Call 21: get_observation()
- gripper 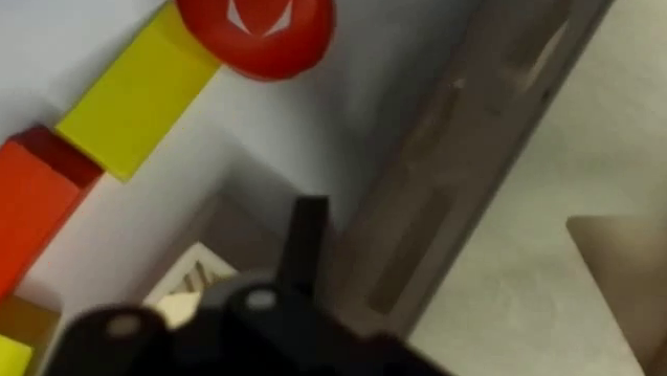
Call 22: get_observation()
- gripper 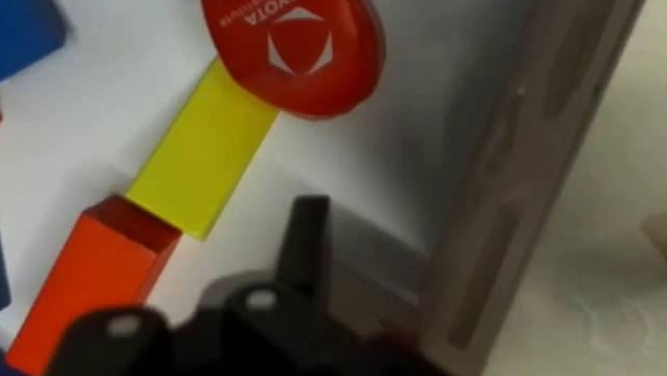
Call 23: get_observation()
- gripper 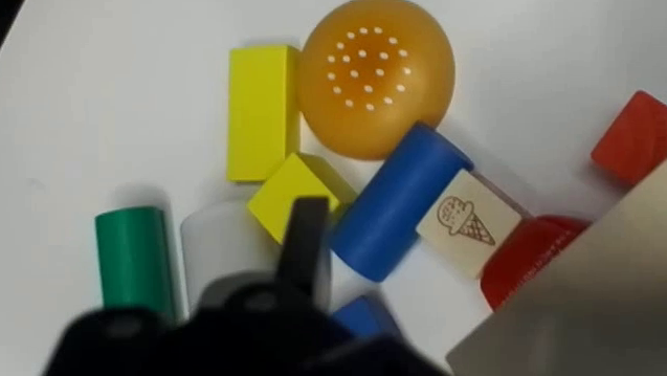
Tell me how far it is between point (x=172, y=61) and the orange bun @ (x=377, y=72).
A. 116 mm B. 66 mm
A.
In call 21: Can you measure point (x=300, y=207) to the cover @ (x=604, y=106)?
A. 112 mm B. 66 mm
B.
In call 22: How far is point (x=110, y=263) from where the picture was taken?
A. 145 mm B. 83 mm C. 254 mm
C.
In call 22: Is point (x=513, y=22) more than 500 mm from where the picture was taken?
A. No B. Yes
A.
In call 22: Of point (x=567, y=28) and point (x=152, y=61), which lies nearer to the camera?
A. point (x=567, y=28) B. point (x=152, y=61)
A.
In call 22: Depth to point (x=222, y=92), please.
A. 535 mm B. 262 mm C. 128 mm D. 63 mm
B.
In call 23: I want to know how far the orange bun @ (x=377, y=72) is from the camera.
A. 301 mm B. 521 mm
A.
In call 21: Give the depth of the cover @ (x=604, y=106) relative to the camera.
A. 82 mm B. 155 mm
B.
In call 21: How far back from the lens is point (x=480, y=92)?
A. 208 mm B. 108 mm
A.
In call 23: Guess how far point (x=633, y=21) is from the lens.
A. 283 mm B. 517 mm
A.
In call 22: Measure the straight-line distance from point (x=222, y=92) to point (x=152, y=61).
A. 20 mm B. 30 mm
B.
